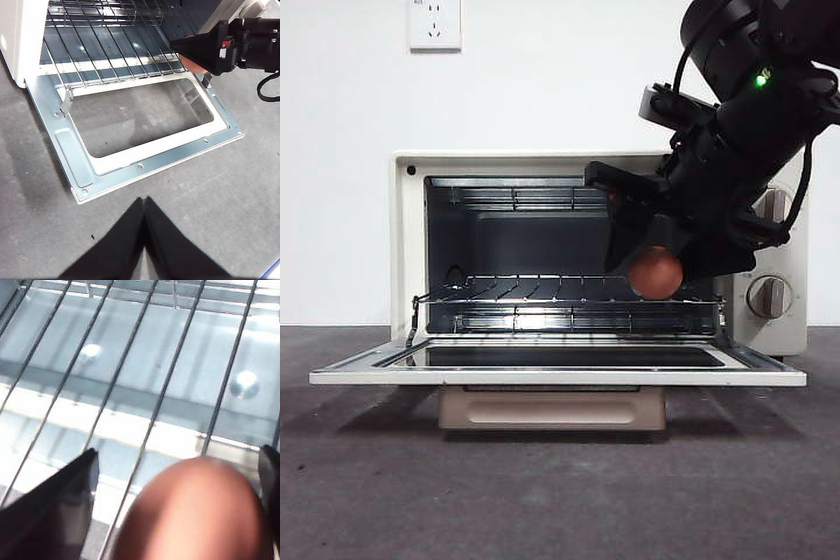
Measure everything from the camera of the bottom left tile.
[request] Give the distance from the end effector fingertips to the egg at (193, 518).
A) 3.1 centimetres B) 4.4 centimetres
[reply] A
